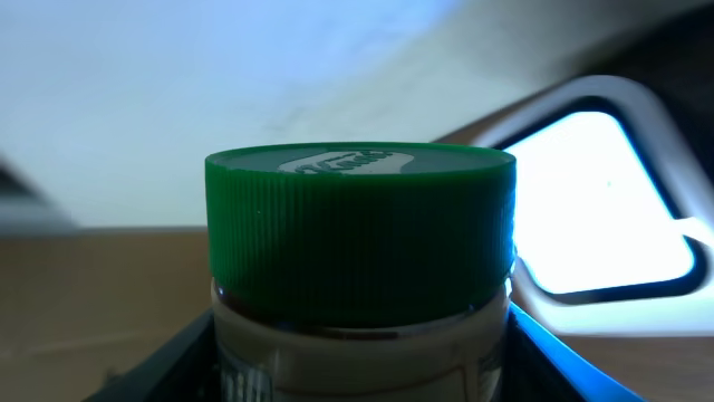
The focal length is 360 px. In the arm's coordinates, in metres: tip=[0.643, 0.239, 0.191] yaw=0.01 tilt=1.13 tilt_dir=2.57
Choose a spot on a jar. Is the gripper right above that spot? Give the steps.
Jar: pixel (360, 228)
Where the gripper would land: (608, 293)
Error right in the picture ≈ 0.034 m, ignoring height (the point only appears left of the landing spot because of the viewpoint)
Error up in the picture ≈ 0.028 m
Picture right, in the arm's axes = (cos(yaw), sin(yaw)) = (cos(0.01), sin(0.01)) = (1.000, 0.010)
Picture up, in the arm's axes = (-sin(yaw), cos(yaw)) = (-0.010, 1.000)
Move = error right × picture right + error up × picture up = 0.034 × (1.000, 0.010) + 0.028 × (-0.010, 1.000) = (0.034, 0.028) m
Target = tip + move = (0.643, 0.239) + (0.034, 0.028) = (0.677, 0.267) m
Distance to move = √(0.034² + 0.028²) = 0.044 m
Lined up (within 0.02 m)? 0.044 ≥ 0.02, so no
